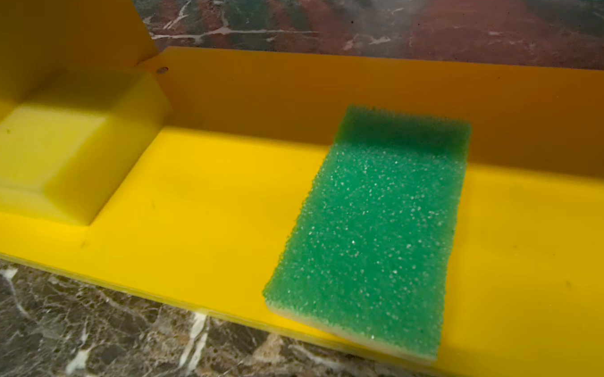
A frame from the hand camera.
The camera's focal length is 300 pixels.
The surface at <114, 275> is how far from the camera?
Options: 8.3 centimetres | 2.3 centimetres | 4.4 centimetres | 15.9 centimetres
15.9 centimetres
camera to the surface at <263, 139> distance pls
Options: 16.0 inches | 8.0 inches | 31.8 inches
8.0 inches
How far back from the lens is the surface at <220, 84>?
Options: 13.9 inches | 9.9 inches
9.9 inches
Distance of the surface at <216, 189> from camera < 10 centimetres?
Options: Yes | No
No
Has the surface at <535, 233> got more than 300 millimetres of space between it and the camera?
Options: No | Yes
No
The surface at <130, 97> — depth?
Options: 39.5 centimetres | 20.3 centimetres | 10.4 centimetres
20.3 centimetres
